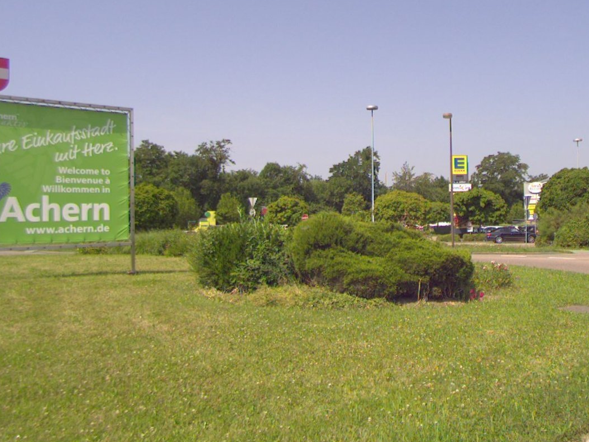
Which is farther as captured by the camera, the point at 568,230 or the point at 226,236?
the point at 568,230

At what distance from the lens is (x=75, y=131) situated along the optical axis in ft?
37.1

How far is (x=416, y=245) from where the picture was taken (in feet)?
28.5

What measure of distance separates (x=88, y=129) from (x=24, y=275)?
2.91 meters

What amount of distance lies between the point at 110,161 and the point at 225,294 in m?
4.01

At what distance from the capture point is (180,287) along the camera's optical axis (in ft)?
30.6

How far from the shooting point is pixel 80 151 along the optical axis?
11.4m

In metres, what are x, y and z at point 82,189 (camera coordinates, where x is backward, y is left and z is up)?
(-11.40, 4.08, 0.61)

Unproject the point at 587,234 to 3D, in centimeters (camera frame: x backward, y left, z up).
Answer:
(-3319, -1875, -92)

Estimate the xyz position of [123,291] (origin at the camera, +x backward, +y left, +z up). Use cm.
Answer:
(-883, 257, -102)

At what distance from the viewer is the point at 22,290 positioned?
29.6 ft

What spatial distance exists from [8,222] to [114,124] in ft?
8.54

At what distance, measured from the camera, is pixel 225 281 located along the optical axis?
32.9 ft

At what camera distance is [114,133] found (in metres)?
11.7

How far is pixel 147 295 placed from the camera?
8.44m

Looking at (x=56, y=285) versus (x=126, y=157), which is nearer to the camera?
(x=56, y=285)

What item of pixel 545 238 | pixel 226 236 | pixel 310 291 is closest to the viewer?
pixel 310 291

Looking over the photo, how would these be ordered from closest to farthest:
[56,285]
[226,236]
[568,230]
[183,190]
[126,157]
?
[56,285], [226,236], [126,157], [568,230], [183,190]

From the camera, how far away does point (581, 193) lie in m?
35.8

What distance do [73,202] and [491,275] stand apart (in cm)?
818

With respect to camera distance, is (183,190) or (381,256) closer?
(381,256)

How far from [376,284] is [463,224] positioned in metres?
49.1

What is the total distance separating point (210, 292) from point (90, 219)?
136 inches
